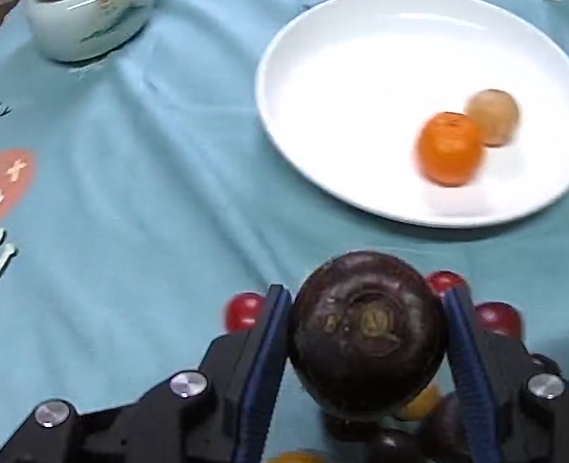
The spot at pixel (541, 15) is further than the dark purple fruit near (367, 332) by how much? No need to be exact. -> 283 mm
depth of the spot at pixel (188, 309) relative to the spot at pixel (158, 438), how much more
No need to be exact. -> 209 mm
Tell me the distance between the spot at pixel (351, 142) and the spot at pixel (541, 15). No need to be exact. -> 270 mm
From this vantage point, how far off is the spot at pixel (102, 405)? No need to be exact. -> 250 mm
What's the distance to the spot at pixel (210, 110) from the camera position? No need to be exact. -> 360 mm
